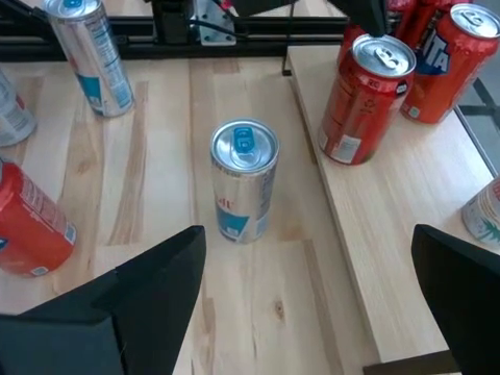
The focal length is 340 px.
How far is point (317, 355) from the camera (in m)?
0.305
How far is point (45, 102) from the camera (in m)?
0.419
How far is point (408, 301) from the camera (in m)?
0.295
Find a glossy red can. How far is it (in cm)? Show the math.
Position in the image: (459, 47)
Edge pixels: (424, 45), (471, 81)
Apparent size = sqrt((471 - 424)^2 + (81 - 45)^2) = 59 px
Physical size: about 6.1 cm
Depth = focal length * physical size / apparent size = 340 * 6.1 / 59 = 35.2 cm
